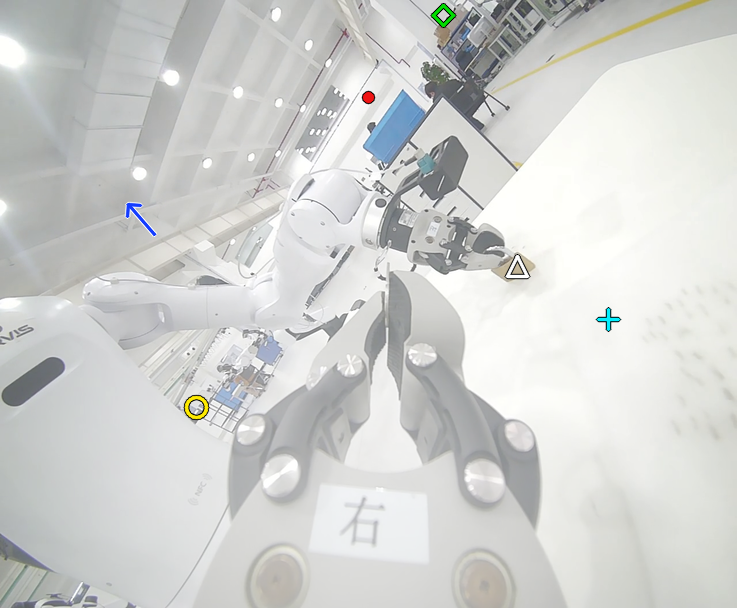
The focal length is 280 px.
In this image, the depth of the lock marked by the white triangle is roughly 36cm.
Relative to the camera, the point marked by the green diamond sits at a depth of 480cm.
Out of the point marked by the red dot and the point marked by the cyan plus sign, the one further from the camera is the point marked by the red dot.
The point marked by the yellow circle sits 492cm from the camera.
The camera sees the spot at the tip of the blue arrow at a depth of 391cm.
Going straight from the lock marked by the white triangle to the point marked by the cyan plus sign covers 14cm.
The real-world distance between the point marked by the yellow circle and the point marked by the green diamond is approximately 865cm.
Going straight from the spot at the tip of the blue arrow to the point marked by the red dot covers 506cm.
